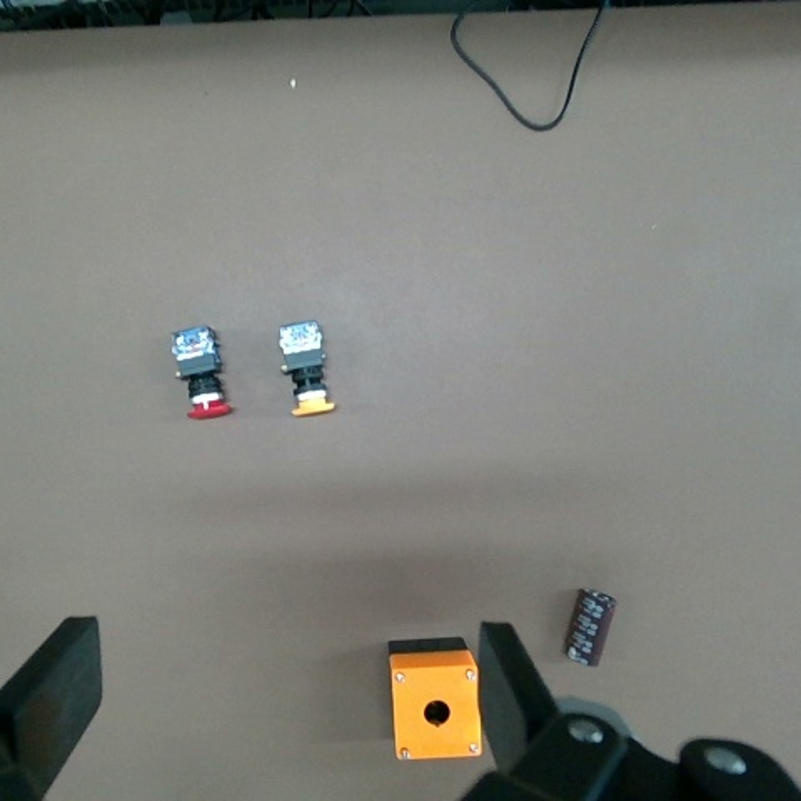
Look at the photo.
Operator: how far ahead of the gripper tips is the yellow button at [306, 371] along its axis
[millimetres] Answer in a sentence.
Robot: Looking down the gripper's axis, the fingertips are behind the yellow button at [306, 371] by 409 mm.
Operator: If I want the jaws centered on the yellow button at [306, 371] vertically in the wrist view, how far up or down do I go (millimetres)? Answer in a sentence.
Robot: In the gripper frame, the vertical correction needed to align with the yellow button at [306, 371] is 40 mm up.
